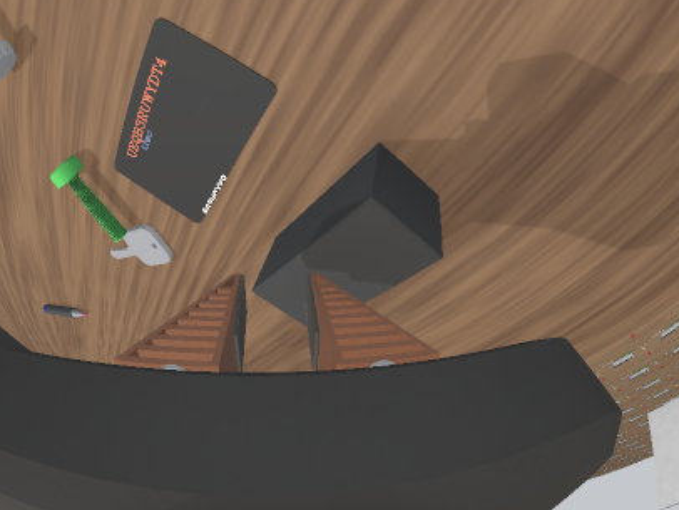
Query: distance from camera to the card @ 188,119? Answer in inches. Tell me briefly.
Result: Close to 5.0 in.
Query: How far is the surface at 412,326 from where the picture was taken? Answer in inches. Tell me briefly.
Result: Maybe 7.8 in.
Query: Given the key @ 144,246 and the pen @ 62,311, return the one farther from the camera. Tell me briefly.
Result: The pen is further.
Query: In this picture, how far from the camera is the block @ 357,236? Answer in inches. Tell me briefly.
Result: That's 4.4 in.
